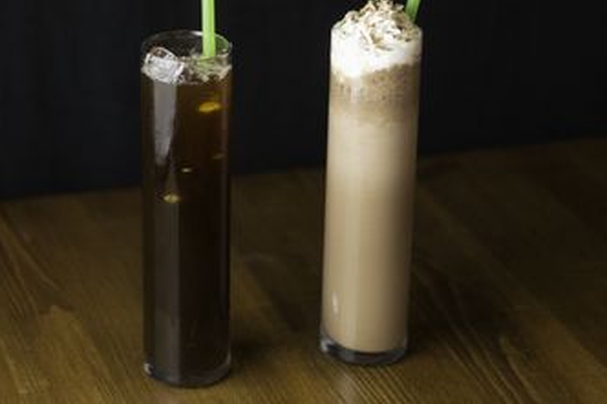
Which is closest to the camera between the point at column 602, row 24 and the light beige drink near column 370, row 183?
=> The light beige drink near column 370, row 183.
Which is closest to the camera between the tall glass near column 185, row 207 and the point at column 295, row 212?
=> The tall glass near column 185, row 207.
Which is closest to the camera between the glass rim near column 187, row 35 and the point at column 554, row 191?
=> The glass rim near column 187, row 35.
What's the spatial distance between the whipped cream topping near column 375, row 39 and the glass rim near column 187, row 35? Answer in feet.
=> Approximately 0.4 feet.
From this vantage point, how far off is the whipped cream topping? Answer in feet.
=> Approximately 4.3 feet.
